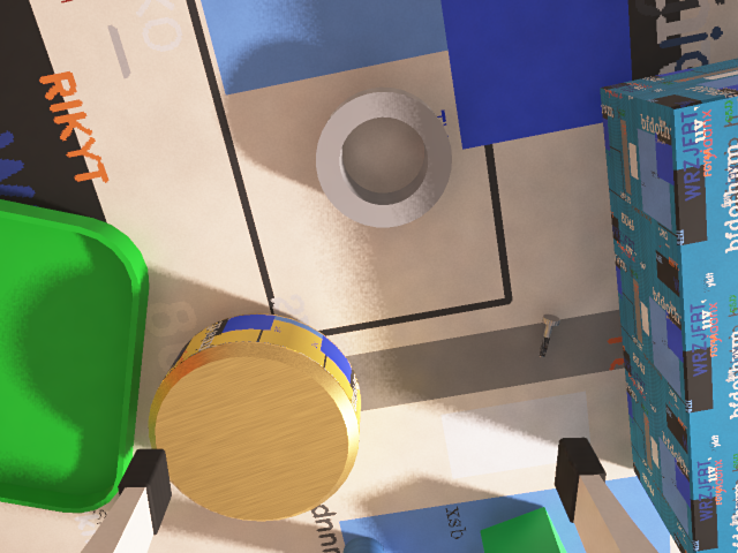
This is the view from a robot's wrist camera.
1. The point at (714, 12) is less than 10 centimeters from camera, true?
no
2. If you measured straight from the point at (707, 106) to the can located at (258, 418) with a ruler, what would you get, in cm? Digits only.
19
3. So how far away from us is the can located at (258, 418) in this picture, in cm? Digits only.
26
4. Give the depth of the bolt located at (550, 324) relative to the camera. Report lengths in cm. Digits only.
27
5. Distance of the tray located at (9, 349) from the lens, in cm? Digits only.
29
